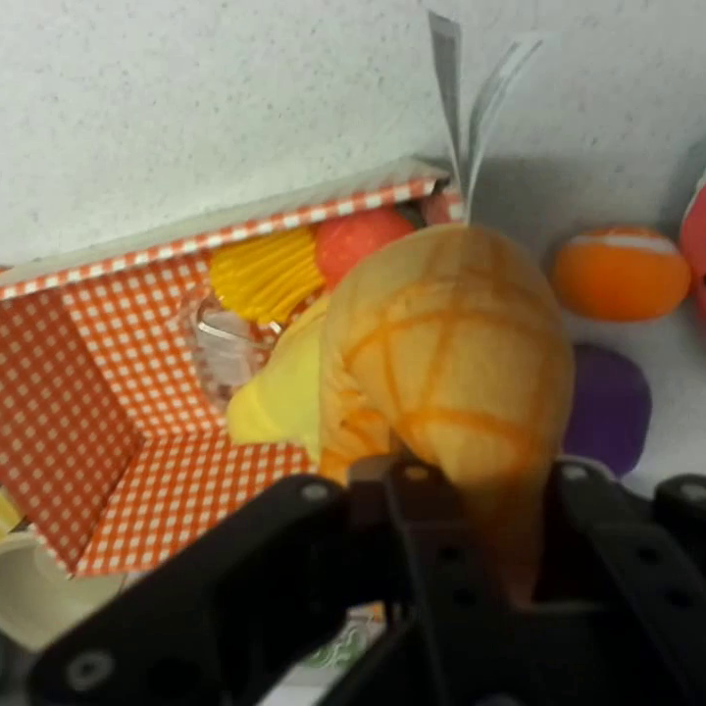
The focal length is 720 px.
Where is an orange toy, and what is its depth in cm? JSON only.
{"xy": [448, 349], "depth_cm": 14.9}
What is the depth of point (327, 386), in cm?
17.7
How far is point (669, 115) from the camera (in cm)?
32.3
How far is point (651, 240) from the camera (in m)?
0.322
